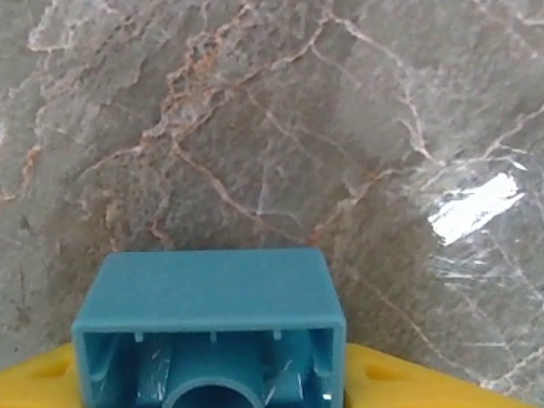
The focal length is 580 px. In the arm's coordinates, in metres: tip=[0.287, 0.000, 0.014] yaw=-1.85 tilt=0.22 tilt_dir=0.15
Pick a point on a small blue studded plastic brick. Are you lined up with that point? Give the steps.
Small blue studded plastic brick: at (210, 352)
Where the gripper would land: (223, 369)
Offset right in the picture ≈ 0.000 m
Offset up in the picture ≈ 0.016 m
Picture right, in the arm's axes = (cos(yaw), sin(yaw)) = (cos(-1.85), sin(-1.85)) = (-0.276, -0.961)
Picture up, in the arm's axes = (-sin(yaw), cos(yaw)) = (0.961, -0.276)
Move = offset right × picture right + offset up × picture up = 0.000 × (-0.276, -0.961) + 0.016 × (0.961, -0.276) = (0.015, -0.004) m
Goal = tip + move = (0.287, 0.000) + (0.015, -0.004) = (0.302, -0.004) m
Length of the move = √(0.015² + (-0.004)²) = 0.016 m
Lined up (within 0.02 m)? 0.016 < 0.02, so yes
